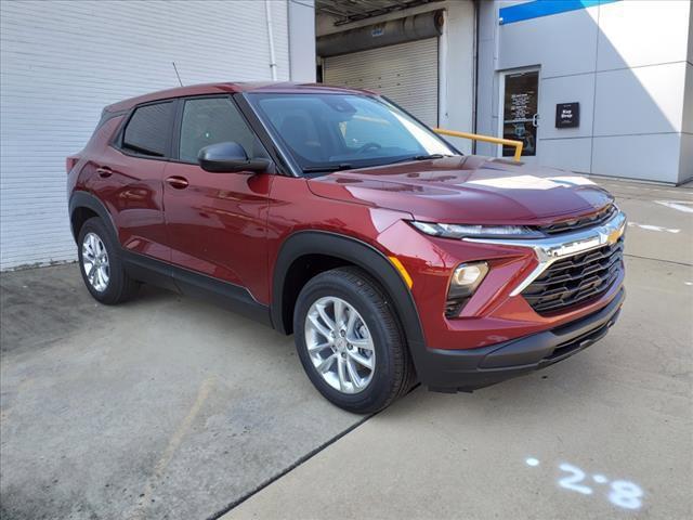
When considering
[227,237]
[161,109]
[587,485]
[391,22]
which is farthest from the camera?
[391,22]

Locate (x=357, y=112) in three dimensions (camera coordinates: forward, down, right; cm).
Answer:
(390, -102, 8)

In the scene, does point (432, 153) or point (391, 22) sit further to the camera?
point (391, 22)

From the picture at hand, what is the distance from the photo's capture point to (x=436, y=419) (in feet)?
9.73

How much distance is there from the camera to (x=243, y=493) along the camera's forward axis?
2.46 m

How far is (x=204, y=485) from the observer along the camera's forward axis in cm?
253

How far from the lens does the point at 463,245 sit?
96.0 inches

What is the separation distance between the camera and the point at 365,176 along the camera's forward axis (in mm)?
3016

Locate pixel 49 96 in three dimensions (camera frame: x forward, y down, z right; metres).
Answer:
(6.75, -1.95, -3.56)

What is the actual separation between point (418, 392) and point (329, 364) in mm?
564

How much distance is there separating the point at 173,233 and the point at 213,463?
70.2 inches

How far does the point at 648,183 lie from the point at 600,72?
2.50 m

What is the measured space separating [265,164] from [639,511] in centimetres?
244

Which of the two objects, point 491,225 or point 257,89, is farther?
point 257,89

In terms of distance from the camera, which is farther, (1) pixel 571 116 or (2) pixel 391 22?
(2) pixel 391 22

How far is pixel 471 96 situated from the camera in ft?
45.8

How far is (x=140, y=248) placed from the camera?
4348mm

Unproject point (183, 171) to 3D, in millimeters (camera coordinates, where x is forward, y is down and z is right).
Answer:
(3832, -601, -1110)

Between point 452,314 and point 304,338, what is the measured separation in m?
0.98

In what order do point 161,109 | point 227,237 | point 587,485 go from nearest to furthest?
point 587,485, point 227,237, point 161,109

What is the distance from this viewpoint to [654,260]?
579cm

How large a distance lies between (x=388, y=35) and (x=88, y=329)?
12.9 m

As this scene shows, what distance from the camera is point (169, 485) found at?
2547 mm
